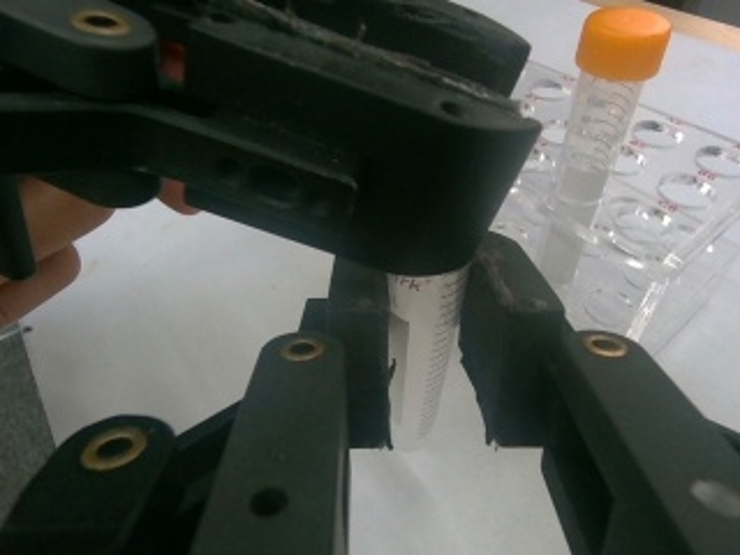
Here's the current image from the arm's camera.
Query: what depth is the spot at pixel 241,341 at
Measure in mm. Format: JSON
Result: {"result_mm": 215}
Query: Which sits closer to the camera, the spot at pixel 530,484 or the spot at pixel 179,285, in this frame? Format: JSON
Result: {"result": "spot at pixel 530,484"}
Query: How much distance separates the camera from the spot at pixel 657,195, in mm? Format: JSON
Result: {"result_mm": 155}
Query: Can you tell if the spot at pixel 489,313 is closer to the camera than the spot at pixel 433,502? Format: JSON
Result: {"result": true}
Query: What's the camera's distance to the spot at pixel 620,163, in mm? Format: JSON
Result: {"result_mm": 169}
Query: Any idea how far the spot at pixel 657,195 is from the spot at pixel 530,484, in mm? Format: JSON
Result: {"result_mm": 103}
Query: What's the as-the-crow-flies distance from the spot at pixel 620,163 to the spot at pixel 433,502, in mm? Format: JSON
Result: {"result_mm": 131}
